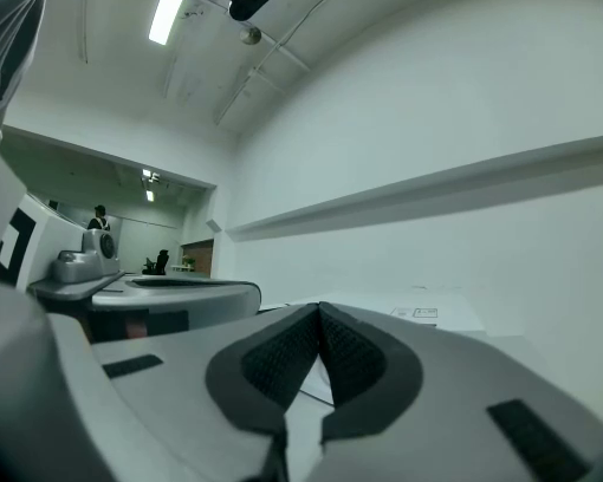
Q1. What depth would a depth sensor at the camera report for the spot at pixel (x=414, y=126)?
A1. 64.7 cm

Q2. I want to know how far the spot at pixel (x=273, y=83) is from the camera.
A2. 152.0 cm

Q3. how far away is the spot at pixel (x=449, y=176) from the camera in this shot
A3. 59.4 cm

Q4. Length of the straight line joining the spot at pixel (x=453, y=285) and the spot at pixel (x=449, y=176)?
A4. 48.5 cm

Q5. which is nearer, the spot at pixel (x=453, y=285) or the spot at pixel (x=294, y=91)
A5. the spot at pixel (x=453, y=285)

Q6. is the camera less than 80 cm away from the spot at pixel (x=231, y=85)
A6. no

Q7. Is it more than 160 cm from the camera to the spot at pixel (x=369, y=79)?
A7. no

